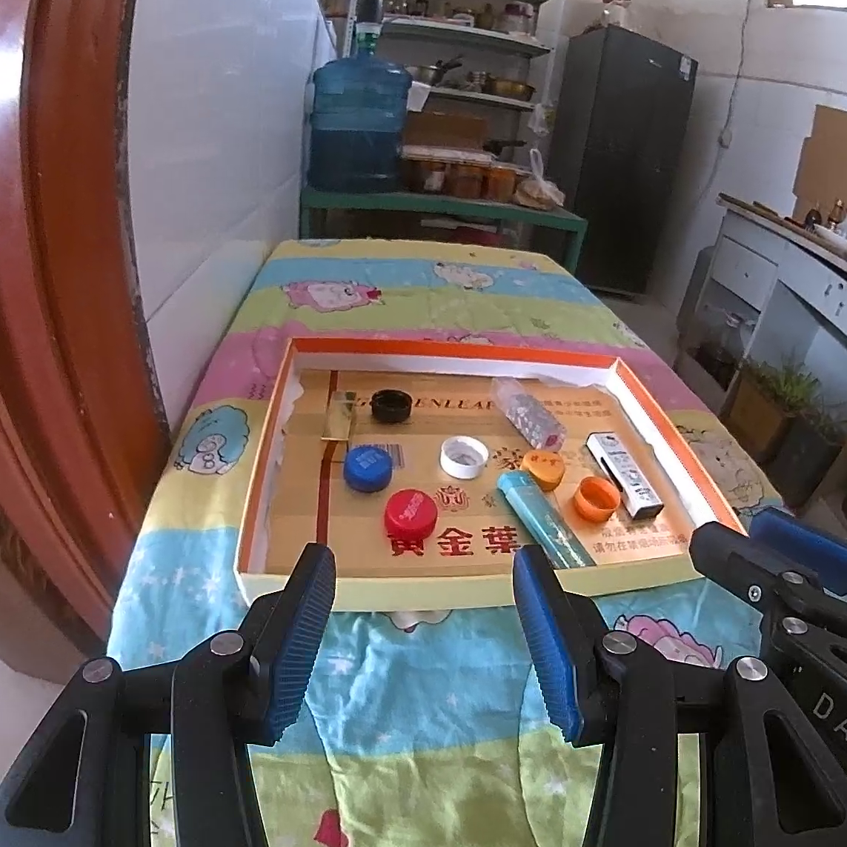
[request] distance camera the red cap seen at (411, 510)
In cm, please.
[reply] About 25.4 cm.
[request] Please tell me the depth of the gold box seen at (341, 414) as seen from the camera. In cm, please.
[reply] About 32.1 cm.
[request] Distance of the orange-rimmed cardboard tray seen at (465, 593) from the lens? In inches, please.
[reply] About 8.3 in.
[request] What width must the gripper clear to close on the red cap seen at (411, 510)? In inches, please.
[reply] About 1.2 in.
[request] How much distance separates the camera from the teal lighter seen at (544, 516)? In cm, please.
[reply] About 26.2 cm.
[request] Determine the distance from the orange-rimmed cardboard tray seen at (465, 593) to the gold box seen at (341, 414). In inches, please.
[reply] About 6.4 in.
